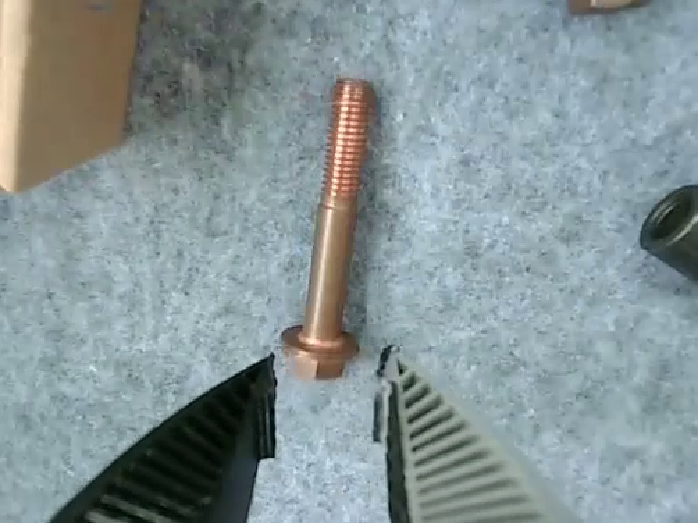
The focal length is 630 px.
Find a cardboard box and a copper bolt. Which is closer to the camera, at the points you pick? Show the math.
Cardboard box: pixel (31, 81), depth ≈ 10.8 cm
Copper bolt: pixel (319, 348), depth ≈ 16.3 cm
Comparison: 10.8 < 16.3
Answer: cardboard box
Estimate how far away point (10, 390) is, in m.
0.195
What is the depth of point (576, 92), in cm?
14.3
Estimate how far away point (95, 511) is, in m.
0.086
